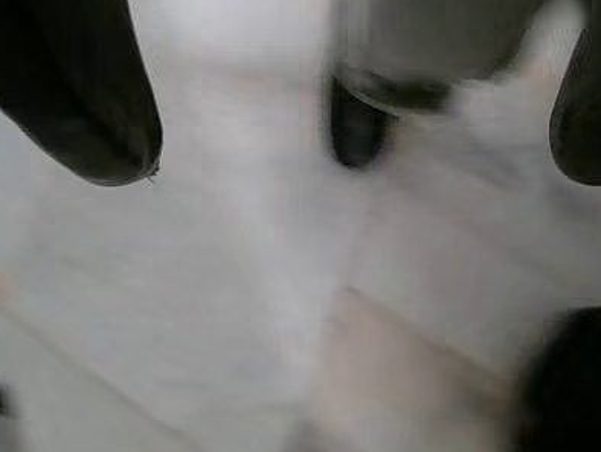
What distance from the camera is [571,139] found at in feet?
0.30

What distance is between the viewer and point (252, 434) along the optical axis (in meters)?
0.61

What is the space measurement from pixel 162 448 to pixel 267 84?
0.37 metres

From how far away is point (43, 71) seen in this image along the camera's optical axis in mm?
68

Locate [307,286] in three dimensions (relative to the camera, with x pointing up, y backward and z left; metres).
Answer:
(-0.059, -0.615, -0.008)

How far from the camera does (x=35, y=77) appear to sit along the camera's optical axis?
0.226 ft

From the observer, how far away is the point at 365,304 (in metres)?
0.61

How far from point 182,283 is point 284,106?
0.669 ft

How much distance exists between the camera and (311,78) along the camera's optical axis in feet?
2.04

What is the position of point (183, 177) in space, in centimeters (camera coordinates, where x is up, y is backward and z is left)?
(4.9, -62.6, 11.6)

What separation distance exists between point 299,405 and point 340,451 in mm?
60

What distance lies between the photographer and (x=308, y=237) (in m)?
0.62

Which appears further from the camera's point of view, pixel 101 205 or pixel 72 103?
pixel 101 205

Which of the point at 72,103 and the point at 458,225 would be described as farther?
the point at 458,225

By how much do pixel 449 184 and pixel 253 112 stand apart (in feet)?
0.69

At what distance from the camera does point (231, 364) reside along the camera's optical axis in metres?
0.62
